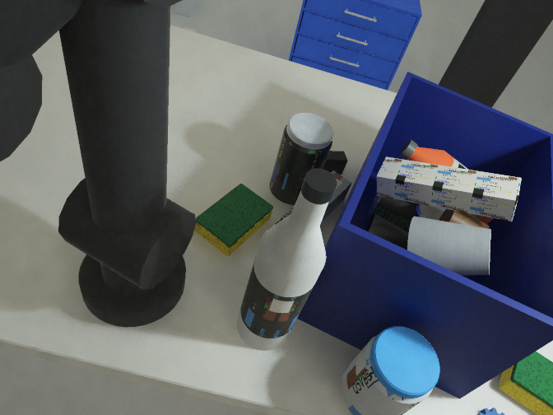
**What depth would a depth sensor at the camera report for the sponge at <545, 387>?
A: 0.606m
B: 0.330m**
A

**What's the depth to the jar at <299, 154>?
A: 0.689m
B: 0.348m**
A

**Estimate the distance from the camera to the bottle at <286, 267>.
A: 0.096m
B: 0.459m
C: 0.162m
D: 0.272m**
B

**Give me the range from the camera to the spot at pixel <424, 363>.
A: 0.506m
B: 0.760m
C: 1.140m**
A

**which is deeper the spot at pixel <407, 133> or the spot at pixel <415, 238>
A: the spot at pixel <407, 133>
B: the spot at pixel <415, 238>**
A

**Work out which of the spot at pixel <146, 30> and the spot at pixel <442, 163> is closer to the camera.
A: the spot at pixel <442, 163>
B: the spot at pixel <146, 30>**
B

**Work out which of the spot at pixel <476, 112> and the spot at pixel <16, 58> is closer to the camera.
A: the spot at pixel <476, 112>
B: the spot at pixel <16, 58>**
B

